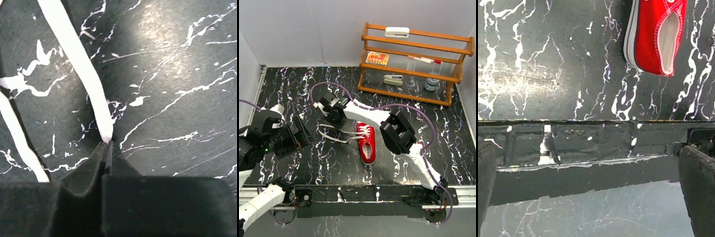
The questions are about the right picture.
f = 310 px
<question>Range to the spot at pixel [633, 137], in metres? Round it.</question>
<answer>0.52 m</answer>
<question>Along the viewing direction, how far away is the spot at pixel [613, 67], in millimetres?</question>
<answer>450 mm</answer>
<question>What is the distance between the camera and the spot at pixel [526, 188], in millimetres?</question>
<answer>440 mm</answer>
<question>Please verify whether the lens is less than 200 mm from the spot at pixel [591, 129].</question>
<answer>no</answer>
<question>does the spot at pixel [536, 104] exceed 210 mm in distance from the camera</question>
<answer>yes</answer>
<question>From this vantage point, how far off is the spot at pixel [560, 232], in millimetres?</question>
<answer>504 mm</answer>
